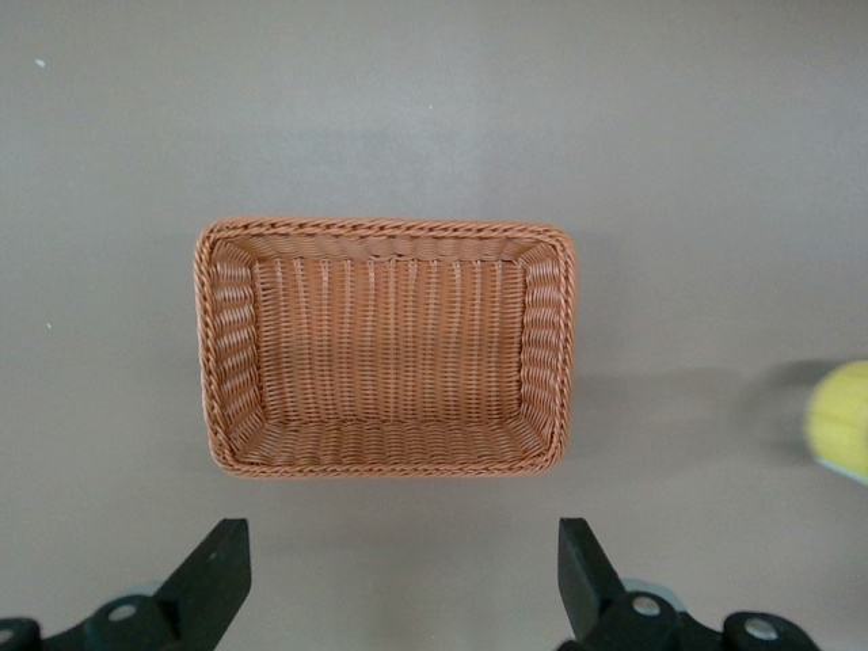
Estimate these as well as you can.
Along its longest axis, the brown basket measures 342 mm.
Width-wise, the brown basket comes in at 242 mm.
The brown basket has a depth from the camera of 542 mm.
